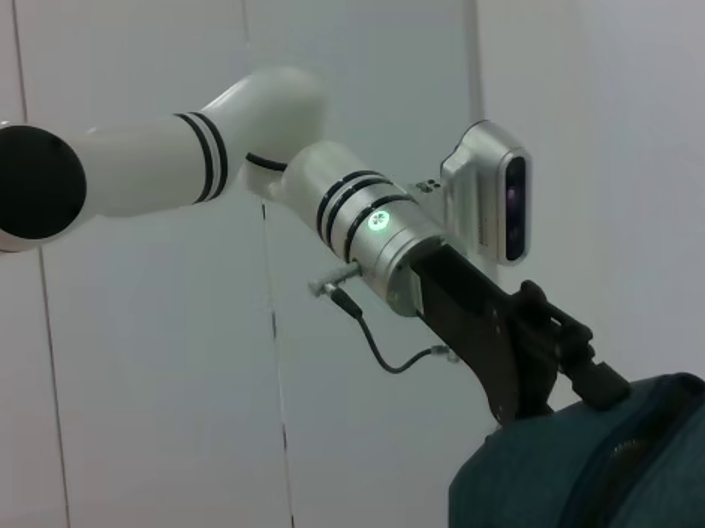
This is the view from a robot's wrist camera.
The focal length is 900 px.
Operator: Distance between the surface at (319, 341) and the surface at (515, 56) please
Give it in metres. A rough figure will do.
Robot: ~0.56 metres
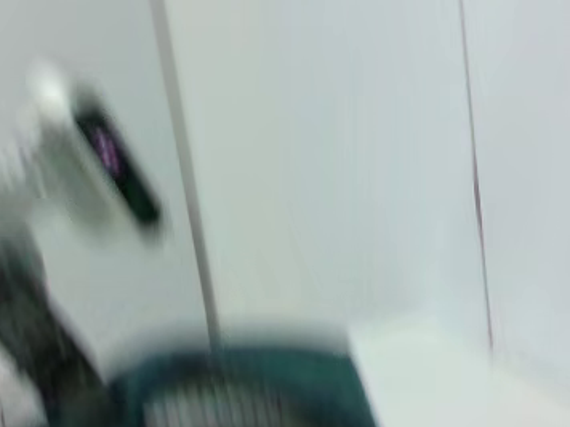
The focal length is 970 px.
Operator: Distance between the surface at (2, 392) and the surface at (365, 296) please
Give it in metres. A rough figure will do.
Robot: ~0.81 metres
